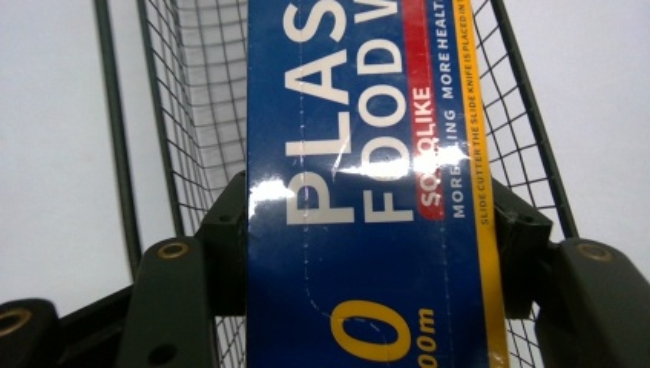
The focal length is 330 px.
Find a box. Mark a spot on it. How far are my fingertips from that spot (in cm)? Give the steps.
Where the fingertips would meet: pixel (354, 190), depth ≈ 11.2 cm
Box: pixel (376, 287), depth ≈ 7.4 cm
Forward = object depth − fingertip depth = 7.4 − 11.2 = -3.8 cm
Right of the fingertips ≈ 0.1 cm
Down from the fingertips ≈ 2.1 cm
Straight-line distance = √(forward² + right² + down²) = √((-3.8)² + 0.1² + 2.1²) = 4.3 cm
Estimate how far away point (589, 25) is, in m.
0.231
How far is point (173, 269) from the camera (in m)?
0.068
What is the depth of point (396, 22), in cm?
8.2
